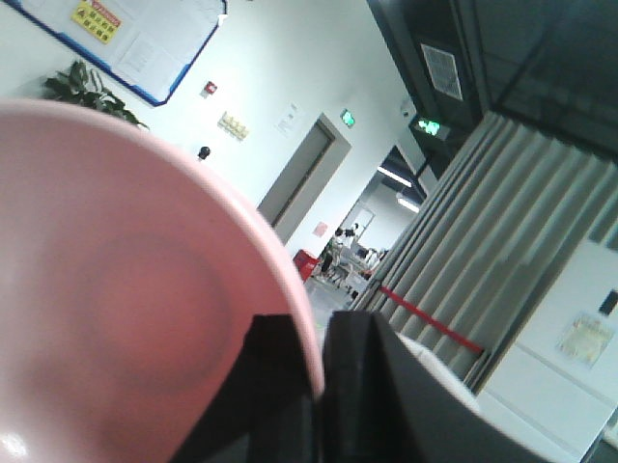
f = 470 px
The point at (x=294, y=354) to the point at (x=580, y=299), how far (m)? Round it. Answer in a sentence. Measured in 3D, the distance from the point at (x=294, y=354) to the point at (x=580, y=299) is 2.83 m.
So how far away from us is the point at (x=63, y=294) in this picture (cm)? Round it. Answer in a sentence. The point at (x=63, y=294) has a depth from the camera of 17 cm.
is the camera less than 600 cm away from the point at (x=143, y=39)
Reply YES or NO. YES.
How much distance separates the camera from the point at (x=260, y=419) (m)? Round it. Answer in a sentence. The point at (x=260, y=419) appears at a camera distance of 0.08 m.
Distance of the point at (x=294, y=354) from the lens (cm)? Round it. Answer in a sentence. Relative to the camera, the point at (x=294, y=354) sits at a depth of 10 cm.
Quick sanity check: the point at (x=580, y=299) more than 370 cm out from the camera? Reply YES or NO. NO.
